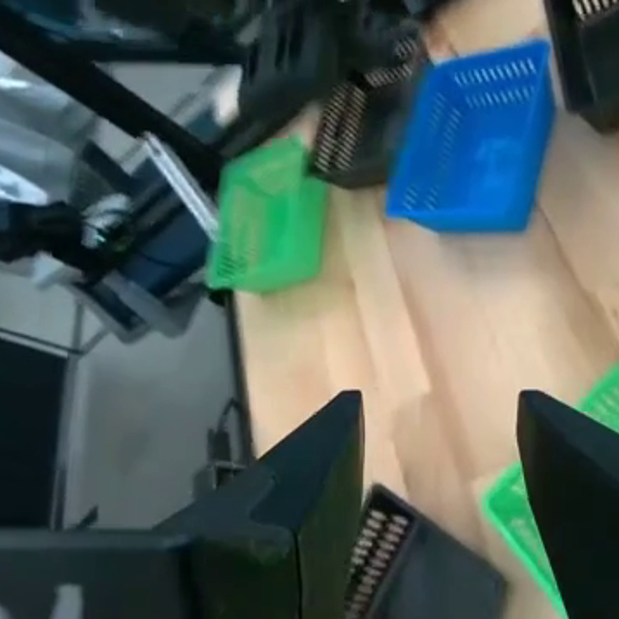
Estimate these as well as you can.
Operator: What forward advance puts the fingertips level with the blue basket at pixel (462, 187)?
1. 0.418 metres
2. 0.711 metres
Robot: 1
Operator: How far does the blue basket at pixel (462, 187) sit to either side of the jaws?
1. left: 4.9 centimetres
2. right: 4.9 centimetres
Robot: 2
